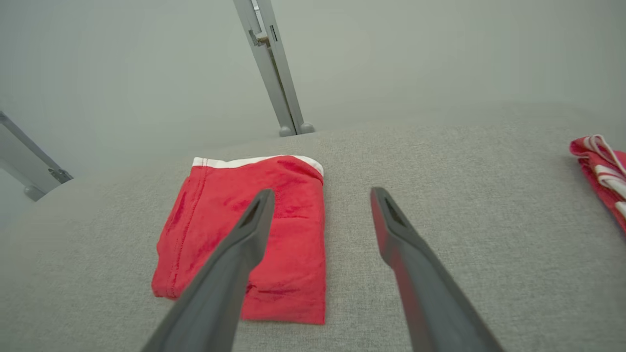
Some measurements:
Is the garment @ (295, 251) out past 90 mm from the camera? yes
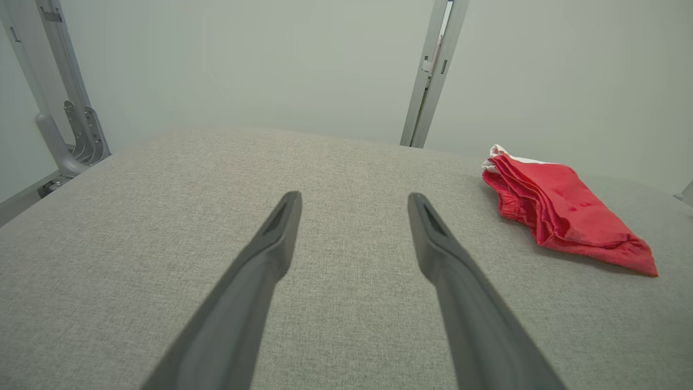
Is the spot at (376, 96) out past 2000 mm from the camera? no
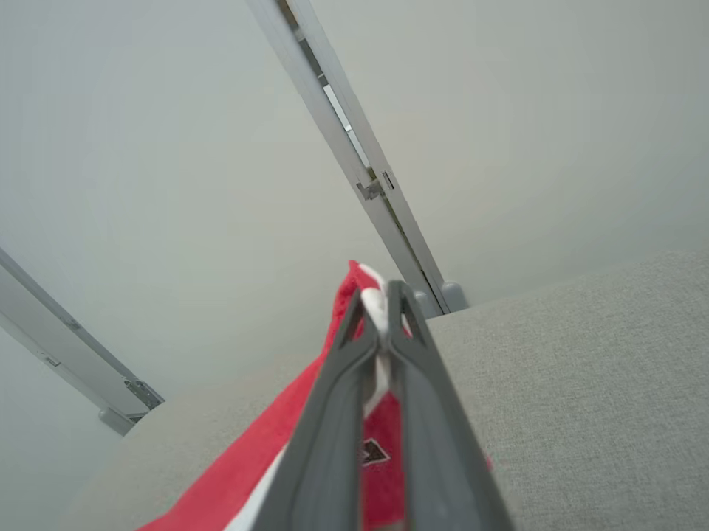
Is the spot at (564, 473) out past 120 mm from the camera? yes
